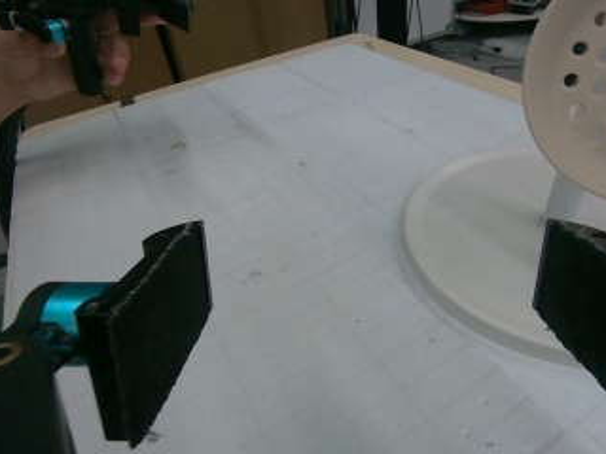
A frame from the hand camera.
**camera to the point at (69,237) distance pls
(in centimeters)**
The depth is 36.1 cm.

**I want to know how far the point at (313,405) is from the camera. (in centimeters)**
Around 21.0 cm.

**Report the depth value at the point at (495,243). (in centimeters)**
The depth is 26.2 cm.

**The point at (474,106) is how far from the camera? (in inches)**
The camera is 17.4 in from the point at (474,106).

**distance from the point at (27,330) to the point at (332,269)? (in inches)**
Roughly 8.9 in in a straight line.

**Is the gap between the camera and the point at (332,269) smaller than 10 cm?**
No.

